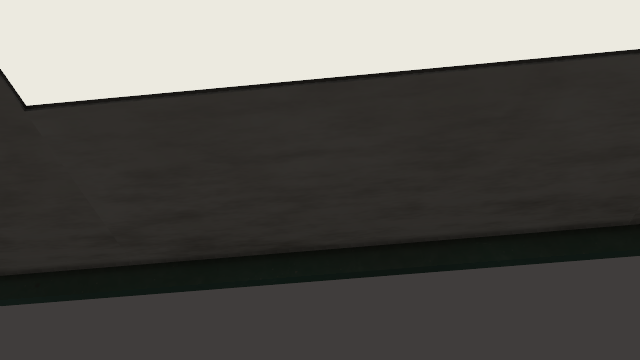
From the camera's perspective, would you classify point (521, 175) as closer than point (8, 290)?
Yes

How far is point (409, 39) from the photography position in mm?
1459

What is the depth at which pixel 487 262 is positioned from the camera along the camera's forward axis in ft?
7.073

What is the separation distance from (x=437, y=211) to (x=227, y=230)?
71.6 cm

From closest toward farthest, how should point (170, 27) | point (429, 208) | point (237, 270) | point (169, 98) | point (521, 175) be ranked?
1. point (170, 27)
2. point (169, 98)
3. point (521, 175)
4. point (429, 208)
5. point (237, 270)

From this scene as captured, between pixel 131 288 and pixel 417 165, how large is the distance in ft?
3.702

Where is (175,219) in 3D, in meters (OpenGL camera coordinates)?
(-0.478, -0.131, -2.020)

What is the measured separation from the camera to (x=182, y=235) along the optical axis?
6.907 ft

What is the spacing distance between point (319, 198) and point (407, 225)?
359 millimetres

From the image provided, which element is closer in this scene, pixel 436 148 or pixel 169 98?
pixel 169 98

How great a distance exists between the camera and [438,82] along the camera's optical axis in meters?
1.553

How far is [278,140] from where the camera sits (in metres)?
1.712

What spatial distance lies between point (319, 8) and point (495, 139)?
687 mm

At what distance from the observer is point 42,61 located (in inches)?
57.58

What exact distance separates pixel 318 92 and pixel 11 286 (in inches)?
57.57

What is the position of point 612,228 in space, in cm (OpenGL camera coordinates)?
(104.6, -17.3, -218.4)

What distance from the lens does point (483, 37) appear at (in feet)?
4.804

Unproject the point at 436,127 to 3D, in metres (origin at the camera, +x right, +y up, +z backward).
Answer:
(0.324, 0.146, -1.697)

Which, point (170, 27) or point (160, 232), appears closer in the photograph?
point (170, 27)

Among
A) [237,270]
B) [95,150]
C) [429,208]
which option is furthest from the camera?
[237,270]

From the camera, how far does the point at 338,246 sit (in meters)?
2.217

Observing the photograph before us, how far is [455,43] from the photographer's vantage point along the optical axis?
1.476 meters

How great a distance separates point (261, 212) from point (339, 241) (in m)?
0.337
